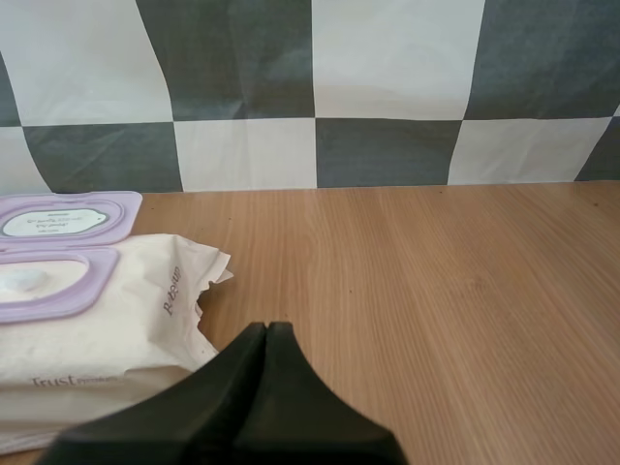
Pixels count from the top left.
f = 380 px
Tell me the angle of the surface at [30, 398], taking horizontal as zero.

86 deg

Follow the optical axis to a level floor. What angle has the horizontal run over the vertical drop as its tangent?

55 deg

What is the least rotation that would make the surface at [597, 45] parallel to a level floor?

87 deg

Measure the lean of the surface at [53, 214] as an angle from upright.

86 deg

